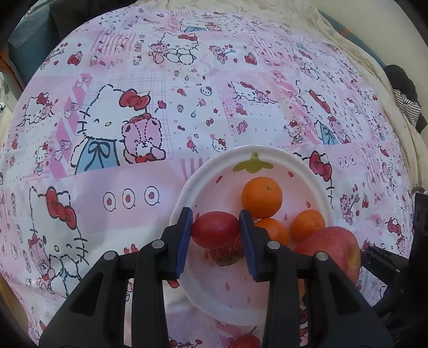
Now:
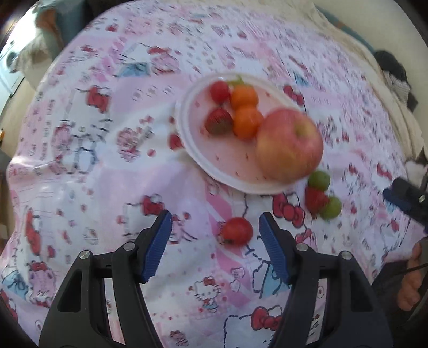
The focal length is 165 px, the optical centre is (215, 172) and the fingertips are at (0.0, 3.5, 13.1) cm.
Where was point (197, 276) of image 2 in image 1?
out of view
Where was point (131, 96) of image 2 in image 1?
[103, 203]
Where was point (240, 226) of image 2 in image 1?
[249, 346]
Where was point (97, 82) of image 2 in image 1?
[53, 178]
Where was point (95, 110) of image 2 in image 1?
[63, 224]
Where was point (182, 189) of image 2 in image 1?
[193, 325]
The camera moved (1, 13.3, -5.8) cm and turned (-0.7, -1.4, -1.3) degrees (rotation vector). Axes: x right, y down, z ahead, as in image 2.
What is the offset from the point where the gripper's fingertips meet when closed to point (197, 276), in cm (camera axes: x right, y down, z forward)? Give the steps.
In image 1: out of view, so can't triangulate
Depth by eye ≈ 14.0 cm
Right of the camera ≈ -1.8 cm
Down from the camera ≈ 10.3 cm
Offset = (right, down, depth) − fingertips = (-1.8, 10.3, 14.0) − (0.0, 3.5, 13.1) = (-1.8, 6.8, 0.9) cm
Between the fingers? no
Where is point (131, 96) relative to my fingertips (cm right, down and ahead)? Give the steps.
In image 1: (103, 203)
Lens distortion: too large to triangulate
Depth by eye ≈ 19.0 cm
Right of the camera ≈ -11.6 cm
Down from the camera ≈ -10.5 cm
Offset = (right, down, depth) − fingertips = (-11.6, -10.5, 19.0) − (0.0, 3.5, 13.1) = (-11.6, -14.0, 5.9) cm
Between the fingers? no
